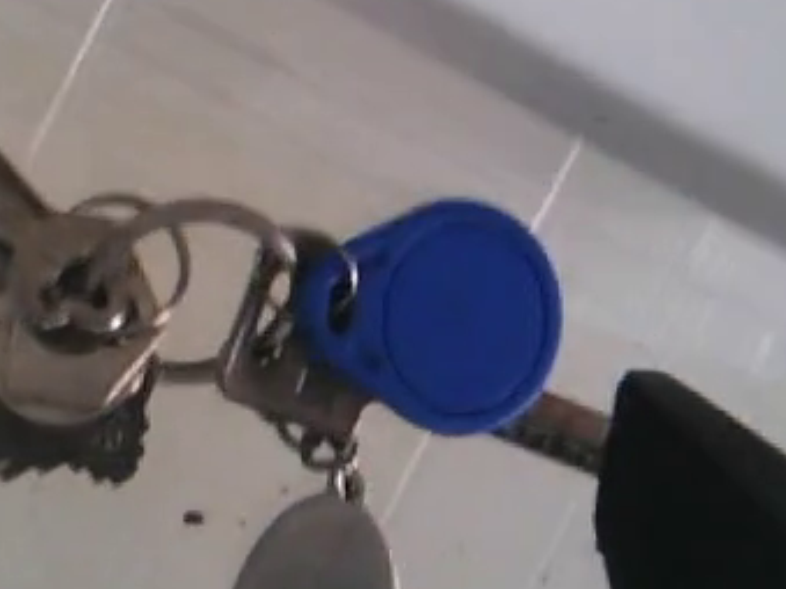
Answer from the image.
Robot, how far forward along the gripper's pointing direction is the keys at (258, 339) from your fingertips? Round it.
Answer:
That'd be 3cm.
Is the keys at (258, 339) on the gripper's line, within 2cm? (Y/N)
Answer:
Y
